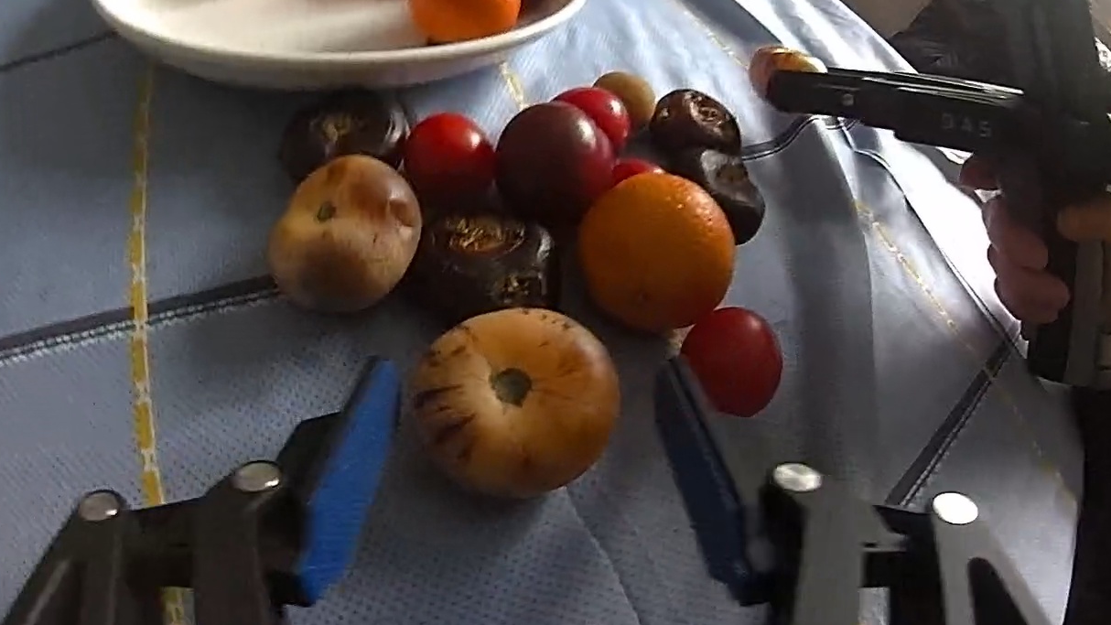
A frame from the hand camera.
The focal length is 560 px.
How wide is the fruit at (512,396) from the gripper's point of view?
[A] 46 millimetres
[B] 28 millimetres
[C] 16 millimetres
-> [A] 46 millimetres
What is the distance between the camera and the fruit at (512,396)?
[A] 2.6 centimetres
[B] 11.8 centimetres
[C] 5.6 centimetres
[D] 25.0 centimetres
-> [B] 11.8 centimetres
